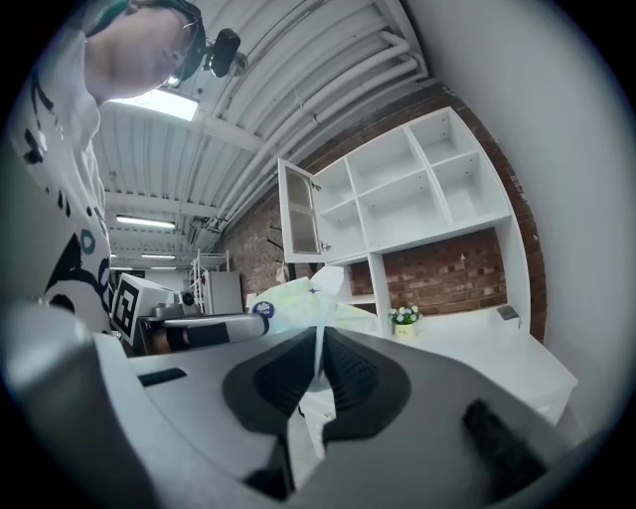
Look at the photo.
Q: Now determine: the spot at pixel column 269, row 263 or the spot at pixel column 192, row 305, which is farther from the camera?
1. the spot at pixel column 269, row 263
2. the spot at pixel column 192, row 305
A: 1
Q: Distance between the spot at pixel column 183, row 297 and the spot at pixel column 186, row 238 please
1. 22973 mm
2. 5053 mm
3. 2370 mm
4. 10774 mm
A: 2
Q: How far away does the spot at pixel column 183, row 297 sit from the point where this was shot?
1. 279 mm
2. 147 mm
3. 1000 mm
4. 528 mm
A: 2
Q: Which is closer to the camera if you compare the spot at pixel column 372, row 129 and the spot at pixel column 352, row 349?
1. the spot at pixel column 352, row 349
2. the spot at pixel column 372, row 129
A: 1
